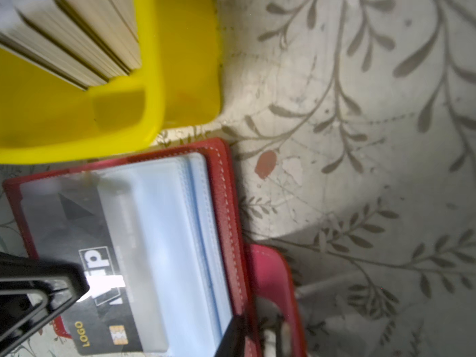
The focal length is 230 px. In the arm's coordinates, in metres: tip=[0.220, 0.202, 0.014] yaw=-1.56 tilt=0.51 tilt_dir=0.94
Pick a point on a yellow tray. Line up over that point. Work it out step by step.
Yellow tray: pixel (39, 121)
Spot straight below the gripper: (264, 318)
Offset right in the picture ≈ -0.092 m
Offset up in the picture ≈ 0.079 m
Picture right, in the arm's axes = (cos(yaw), sin(yaw)) = (cos(-1.56), sin(-1.56)) = (0.011, -1.000)
Picture up, in the arm's axes = (-sin(yaw), cos(yaw)) = (1.000, 0.011)
Move = offset right × picture right + offset up × picture up = -0.092 × (0.011, -1.000) + 0.079 × (1.000, 0.011) = (0.078, 0.093) m
Goal = tip + move = (0.220, 0.202) + (0.078, 0.093) = (0.298, 0.295) m
Distance to move = √(0.078² + 0.093²) = 0.121 m
Already lined up (within 0.02 m)? 0.121 ≥ 0.02, so no
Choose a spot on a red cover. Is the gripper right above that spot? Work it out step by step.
Red cover: pixel (214, 149)
Spot straight below the gripper: (264, 318)
Offset right in the picture ≈ -0.017 m
Offset up in the picture ≈ 0.067 m
Picture right, in the arm's axes = (cos(yaw), sin(yaw)) = (cos(-1.56), sin(-1.56)) = (0.011, -1.000)
Picture up, in the arm's axes = (-sin(yaw), cos(yaw)) = (1.000, 0.011)
Move = offset right × picture right + offset up × picture up = -0.017 × (0.011, -1.000) + 0.067 × (1.000, 0.011) = (0.067, 0.018) m
Goal = tip + move = (0.220, 0.202) + (0.067, 0.018) = (0.287, 0.220) m
Distance to move = √(0.067² + 0.018²) = 0.069 m
Lined up (within 0.02 m)? 0.069 ≥ 0.02, so no
